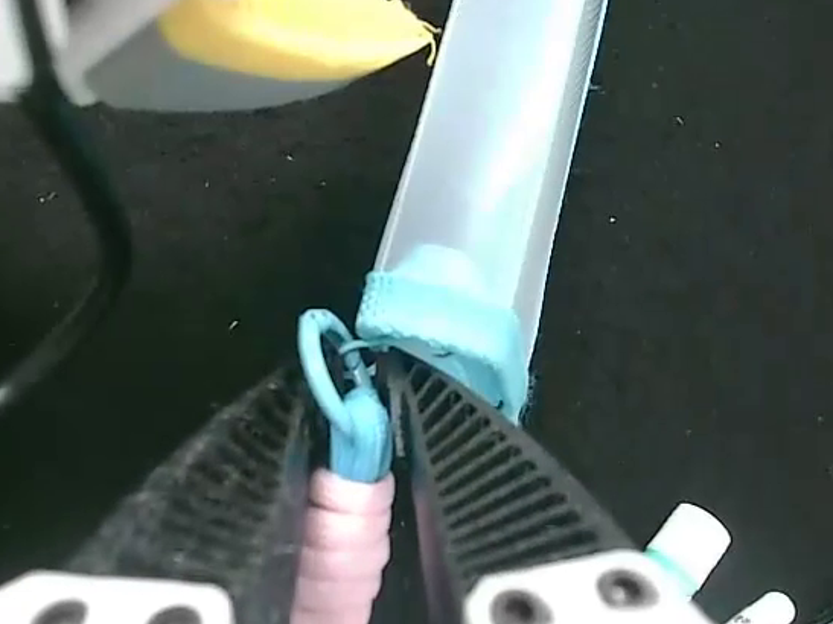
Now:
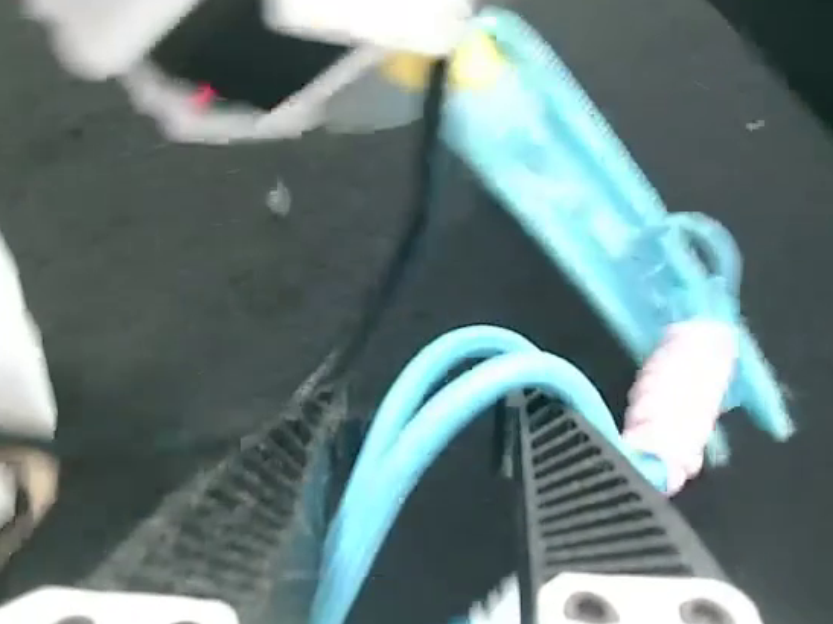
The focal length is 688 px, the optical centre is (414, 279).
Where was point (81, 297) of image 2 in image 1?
out of view
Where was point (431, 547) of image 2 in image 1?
hidden
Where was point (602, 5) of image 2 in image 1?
out of view
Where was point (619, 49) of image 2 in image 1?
out of view
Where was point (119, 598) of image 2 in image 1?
on the gripper
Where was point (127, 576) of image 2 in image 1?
on the gripper
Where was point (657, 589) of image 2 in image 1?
on the gripper
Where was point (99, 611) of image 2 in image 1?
on the gripper
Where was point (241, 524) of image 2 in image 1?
on the gripper
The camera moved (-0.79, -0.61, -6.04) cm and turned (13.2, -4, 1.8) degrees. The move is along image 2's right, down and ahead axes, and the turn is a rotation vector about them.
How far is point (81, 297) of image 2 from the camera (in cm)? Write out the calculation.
Match in image 1: out of view, so can't triangulate
Estimated depth ≈ 27.7 cm
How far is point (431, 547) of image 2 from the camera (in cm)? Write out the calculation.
Match in image 1: hidden, so can't triangulate
Estimated depth ≈ 26.7 cm
